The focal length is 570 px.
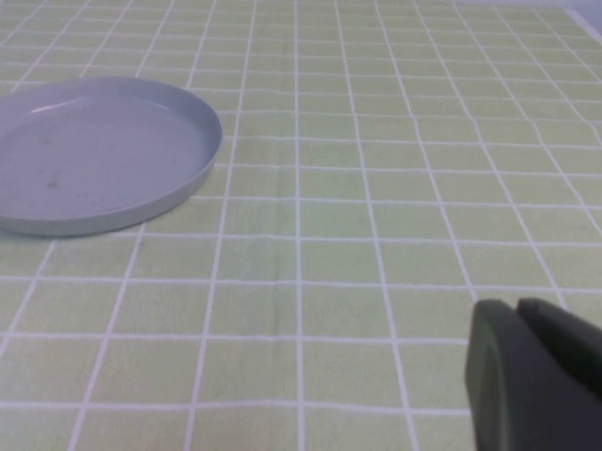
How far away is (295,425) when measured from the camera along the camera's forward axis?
0.837 feet

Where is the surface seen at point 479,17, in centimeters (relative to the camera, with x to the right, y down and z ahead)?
(21.3, -26.1, 68.0)

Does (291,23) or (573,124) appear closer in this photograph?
(573,124)

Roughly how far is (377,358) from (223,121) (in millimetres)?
260

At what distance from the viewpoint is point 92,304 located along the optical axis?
1.005 feet

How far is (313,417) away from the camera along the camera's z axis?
0.847 ft

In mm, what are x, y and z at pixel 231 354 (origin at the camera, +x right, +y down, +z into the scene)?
(-33, 58, 284)

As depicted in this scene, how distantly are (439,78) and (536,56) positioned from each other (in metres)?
0.13

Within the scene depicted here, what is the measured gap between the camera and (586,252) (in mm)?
355

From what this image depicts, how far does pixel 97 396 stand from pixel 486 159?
320 millimetres

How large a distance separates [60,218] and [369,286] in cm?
18.3

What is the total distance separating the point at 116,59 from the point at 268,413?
0.42m

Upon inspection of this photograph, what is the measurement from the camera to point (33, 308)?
303 mm

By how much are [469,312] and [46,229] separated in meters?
0.25

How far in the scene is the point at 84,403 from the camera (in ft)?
0.85

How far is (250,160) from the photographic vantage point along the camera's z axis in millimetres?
423

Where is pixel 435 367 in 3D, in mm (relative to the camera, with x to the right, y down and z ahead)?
(67, 64, 282)

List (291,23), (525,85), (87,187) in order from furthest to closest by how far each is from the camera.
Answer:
(291,23) → (525,85) → (87,187)

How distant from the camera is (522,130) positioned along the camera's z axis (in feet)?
1.55

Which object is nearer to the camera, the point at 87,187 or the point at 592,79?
the point at 87,187

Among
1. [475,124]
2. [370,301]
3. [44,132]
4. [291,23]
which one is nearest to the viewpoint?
[370,301]

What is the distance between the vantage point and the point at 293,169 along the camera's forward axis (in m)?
0.42

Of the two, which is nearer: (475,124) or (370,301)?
(370,301)
